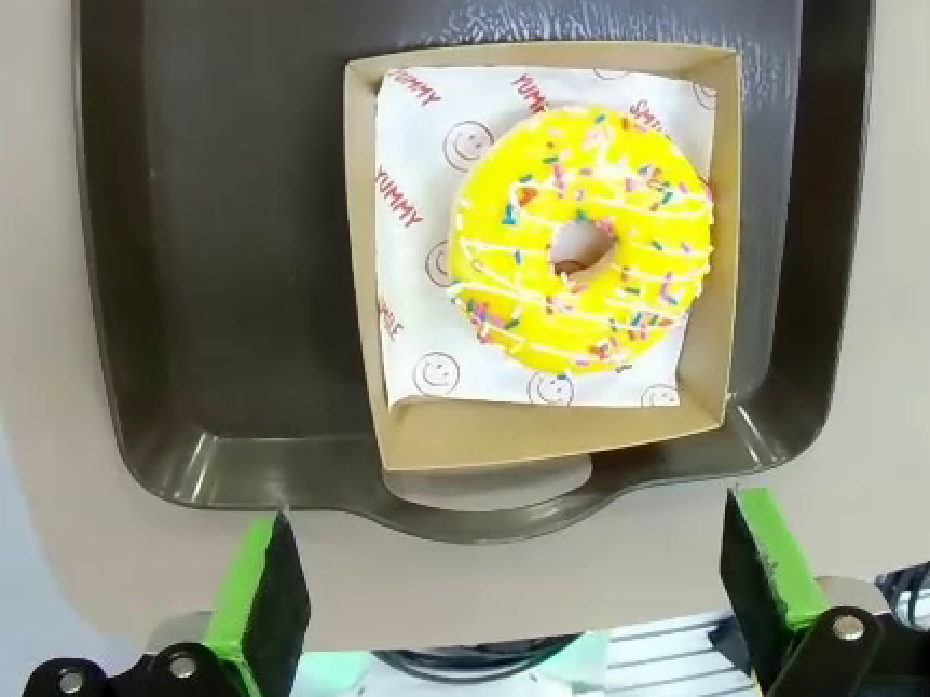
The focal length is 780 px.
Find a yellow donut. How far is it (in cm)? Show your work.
Pixel: (577, 162)
Edge pixels: (580, 108), (580, 372)
Apparent size = 372 − 108 = 264 px
Real size ≈ 9.2 cm
Distance from the camera = focal length × real size ÷ apparent size = 780 × 9.2 ÷ 264 = 27.2 cm
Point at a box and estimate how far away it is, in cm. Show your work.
Pixel: (439, 432)
Edge pixels: (540, 45), (552, 457)
Apparent size = √((552 − 540)² + (457 − 45)²) = 412 px
Real size ≈ 15.1 cm
Distance from the camera = focal length × real size ÷ apparent size = 780 × 15.1 ÷ 412 = 28.6 cm
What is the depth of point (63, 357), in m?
0.278
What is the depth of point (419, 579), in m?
0.336
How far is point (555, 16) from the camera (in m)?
0.278
